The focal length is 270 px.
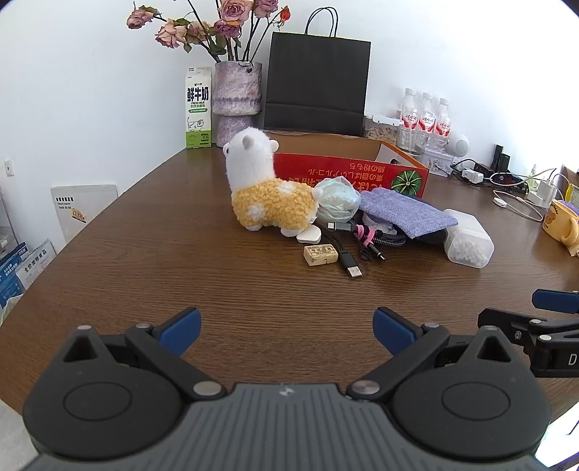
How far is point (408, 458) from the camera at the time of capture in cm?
3.5

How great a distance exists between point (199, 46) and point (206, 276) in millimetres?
730

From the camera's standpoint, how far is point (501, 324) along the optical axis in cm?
12.8

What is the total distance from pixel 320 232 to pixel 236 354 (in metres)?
0.173

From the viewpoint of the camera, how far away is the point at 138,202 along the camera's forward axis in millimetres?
384

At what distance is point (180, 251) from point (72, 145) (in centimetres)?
94.3

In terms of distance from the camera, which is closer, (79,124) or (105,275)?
(105,275)

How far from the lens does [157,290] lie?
0.751 ft

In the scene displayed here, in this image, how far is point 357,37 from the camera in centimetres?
58.8

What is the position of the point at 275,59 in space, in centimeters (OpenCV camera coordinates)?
(-2.8, -45.2, 55.7)

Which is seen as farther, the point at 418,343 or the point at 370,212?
the point at 370,212

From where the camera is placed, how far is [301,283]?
0.832 ft

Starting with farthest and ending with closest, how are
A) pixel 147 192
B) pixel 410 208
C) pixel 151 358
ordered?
pixel 147 192
pixel 410 208
pixel 151 358

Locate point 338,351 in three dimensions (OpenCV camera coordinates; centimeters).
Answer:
(3.8, 8.2, 19.0)

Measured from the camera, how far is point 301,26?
0.579 metres

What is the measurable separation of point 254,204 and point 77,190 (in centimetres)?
101.4

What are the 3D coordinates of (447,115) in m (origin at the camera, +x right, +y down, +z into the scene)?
(0.494, -0.393, 0.661)

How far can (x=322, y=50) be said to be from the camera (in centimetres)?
54.3

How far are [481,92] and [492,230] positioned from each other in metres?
0.600

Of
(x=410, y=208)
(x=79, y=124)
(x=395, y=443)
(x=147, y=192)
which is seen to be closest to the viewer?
(x=395, y=443)

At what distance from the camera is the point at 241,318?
212 mm

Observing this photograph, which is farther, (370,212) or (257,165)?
(370,212)

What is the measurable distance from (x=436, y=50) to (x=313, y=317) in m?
0.860
